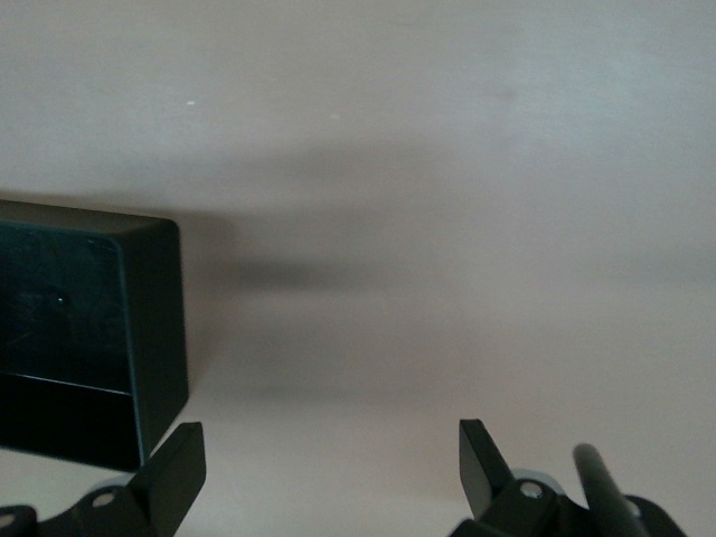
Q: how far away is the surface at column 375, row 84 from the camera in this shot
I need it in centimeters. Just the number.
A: 37.2
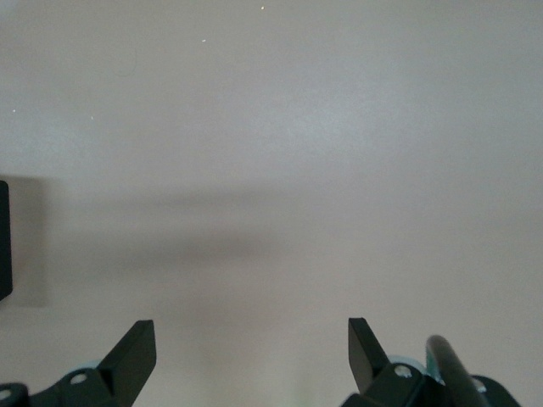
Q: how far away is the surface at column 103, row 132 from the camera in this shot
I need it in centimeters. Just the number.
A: 58.7
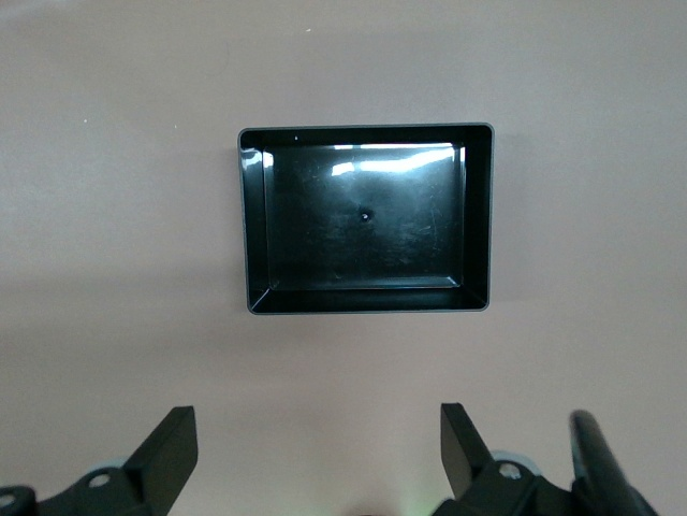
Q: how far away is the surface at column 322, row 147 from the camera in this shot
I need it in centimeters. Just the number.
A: 61.6
